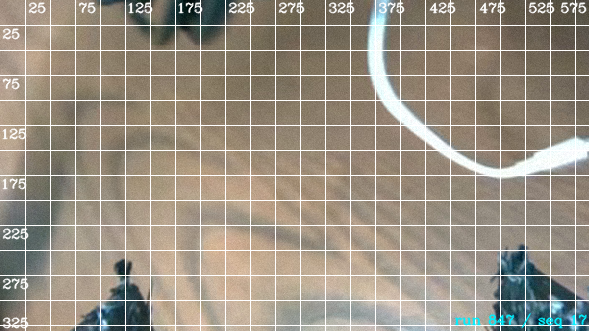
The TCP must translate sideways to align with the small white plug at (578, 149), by 11.5 cm to the right.
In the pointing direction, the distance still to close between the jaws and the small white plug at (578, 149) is 13.3 cm.
